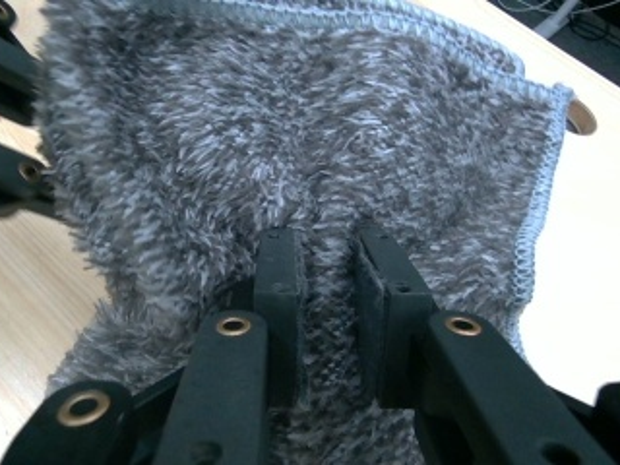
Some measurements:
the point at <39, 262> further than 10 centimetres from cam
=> Yes
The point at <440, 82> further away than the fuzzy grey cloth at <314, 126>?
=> Yes
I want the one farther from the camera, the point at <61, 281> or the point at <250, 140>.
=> The point at <61, 281> is more distant.
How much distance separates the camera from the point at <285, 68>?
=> Roughly 12.3 centimetres from the viewpoint.
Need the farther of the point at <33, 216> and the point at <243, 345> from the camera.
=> The point at <33, 216>.
